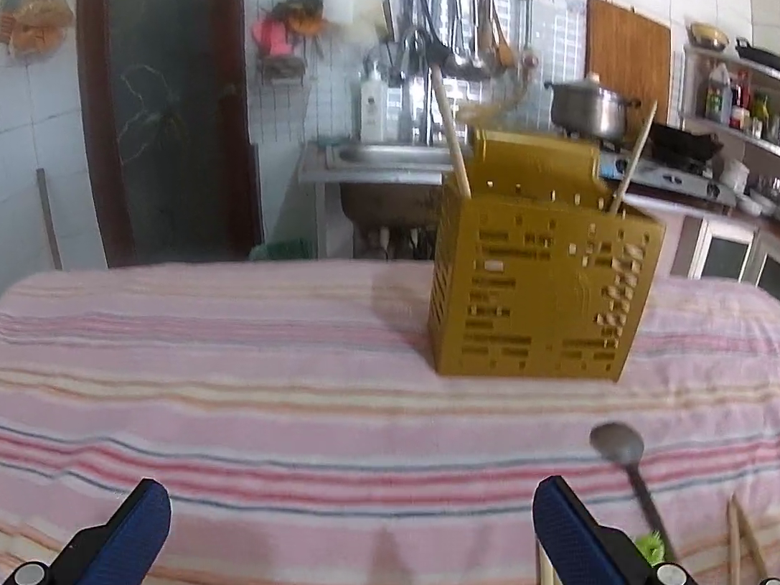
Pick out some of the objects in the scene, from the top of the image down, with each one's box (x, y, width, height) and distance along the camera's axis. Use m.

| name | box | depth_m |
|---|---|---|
| white soap bottle | [360, 62, 27, 81] | 1.220 |
| metal cooking pot | [545, 75, 95, 69] | 0.974 |
| black frying pan | [649, 123, 73, 41] | 1.019 |
| metal sink | [326, 143, 125, 31] | 1.121 |
| gas stove | [599, 150, 137, 57] | 0.971 |
| green plastic object | [634, 533, 30, 33] | 0.168 |

